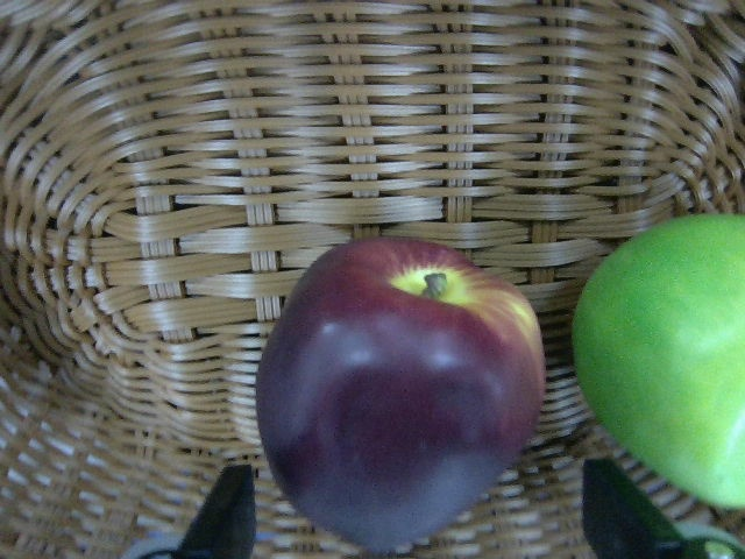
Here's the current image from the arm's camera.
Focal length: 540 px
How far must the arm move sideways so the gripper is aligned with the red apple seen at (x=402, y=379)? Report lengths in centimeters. Left 0.5 centimeters.
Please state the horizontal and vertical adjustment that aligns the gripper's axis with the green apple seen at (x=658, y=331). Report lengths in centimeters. Right 6.3 centimeters; up 4.6 centimeters.
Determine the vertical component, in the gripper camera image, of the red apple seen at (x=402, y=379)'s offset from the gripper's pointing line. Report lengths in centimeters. Up 3.9 centimeters.
